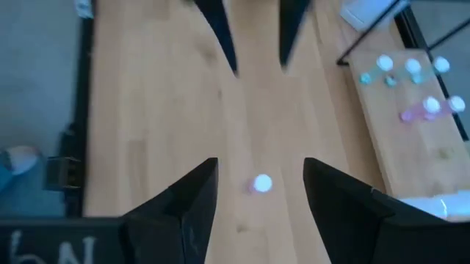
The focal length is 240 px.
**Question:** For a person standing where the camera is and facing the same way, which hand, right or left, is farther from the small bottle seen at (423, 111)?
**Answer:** left

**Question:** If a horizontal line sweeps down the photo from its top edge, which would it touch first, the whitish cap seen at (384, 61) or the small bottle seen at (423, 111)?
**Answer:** the whitish cap

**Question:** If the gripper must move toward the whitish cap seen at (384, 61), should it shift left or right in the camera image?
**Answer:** right

